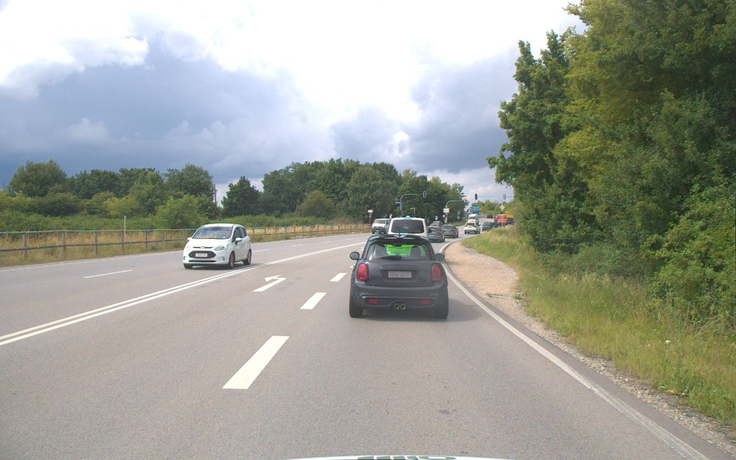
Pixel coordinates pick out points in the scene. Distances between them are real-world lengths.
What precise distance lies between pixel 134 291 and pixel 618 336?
11.1 meters

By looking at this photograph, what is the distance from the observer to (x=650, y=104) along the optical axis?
573 inches

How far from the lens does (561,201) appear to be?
2343 cm

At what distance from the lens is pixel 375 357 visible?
7.37 metres

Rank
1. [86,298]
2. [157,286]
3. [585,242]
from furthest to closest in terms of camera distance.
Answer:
[585,242] > [157,286] > [86,298]

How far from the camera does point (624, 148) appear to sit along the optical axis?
14.0 m

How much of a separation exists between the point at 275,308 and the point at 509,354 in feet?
17.7

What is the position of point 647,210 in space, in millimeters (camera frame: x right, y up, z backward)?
(5209, 284, -11790)

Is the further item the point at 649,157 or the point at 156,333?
the point at 649,157

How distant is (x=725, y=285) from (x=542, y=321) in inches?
118

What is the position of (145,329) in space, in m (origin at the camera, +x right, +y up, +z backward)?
(-3.41, -1.46, -9.21)

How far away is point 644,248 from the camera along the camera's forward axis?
12382 millimetres

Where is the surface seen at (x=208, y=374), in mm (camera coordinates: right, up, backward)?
(-1745, -1490, -6531)

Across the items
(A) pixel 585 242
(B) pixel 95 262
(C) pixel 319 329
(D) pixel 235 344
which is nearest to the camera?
(D) pixel 235 344

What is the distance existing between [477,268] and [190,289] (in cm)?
1409

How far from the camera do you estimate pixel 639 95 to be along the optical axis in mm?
16365

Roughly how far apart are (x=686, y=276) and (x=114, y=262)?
2152cm

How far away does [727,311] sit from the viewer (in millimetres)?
9391

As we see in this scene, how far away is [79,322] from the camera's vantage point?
32.7 feet

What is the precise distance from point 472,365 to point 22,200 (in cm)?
8357

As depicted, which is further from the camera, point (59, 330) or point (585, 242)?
point (585, 242)

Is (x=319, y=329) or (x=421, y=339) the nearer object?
(x=421, y=339)

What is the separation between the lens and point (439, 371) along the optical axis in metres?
6.73
